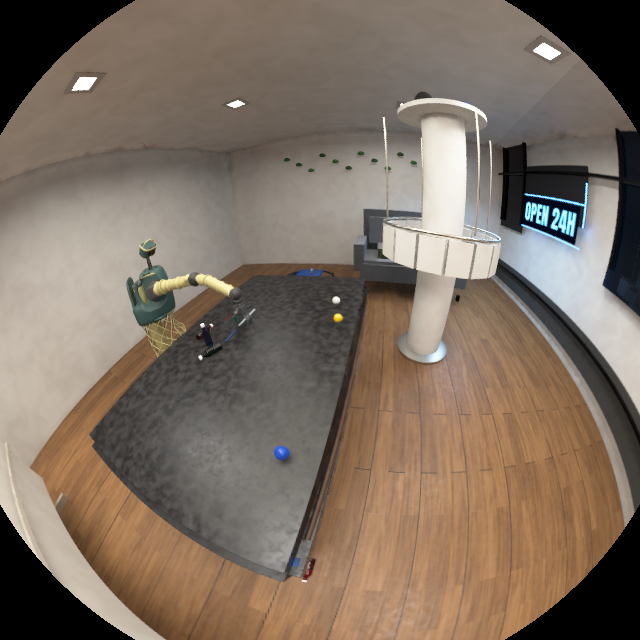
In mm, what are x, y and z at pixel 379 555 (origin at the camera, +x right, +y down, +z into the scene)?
(400, 1585, 851)

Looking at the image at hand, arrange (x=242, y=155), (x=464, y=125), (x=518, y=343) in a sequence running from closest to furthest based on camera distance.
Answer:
(x=464, y=125) → (x=518, y=343) → (x=242, y=155)

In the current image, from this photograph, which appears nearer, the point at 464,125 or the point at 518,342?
the point at 464,125

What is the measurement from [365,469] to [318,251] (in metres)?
5.215

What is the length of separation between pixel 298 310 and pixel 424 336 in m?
1.577

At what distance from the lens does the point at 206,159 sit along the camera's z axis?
3970 millimetres

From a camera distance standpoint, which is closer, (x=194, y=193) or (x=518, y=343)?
(x=518, y=343)

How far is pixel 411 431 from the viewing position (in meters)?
1.726

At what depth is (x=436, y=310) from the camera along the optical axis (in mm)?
2167

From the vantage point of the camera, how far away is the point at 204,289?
4915mm

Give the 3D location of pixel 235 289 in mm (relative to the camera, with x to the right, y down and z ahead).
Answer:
(-553, -200, 1378)

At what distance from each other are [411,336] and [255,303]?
6.044 feet

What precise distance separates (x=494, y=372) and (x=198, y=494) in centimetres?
307.2

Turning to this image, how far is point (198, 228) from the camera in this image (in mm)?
4372

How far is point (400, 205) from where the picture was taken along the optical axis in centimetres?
455.1

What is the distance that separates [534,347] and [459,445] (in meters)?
2.428

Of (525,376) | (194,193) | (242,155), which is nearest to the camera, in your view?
(525,376)

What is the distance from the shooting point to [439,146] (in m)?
1.338

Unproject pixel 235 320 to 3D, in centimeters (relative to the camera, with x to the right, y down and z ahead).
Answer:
(-60.8, 0.4, 152.5)

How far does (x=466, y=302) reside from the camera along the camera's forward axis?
3.665 meters

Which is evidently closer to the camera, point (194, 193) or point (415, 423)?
point (415, 423)

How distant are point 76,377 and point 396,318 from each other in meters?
5.231

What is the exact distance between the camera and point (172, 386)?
1.008 meters
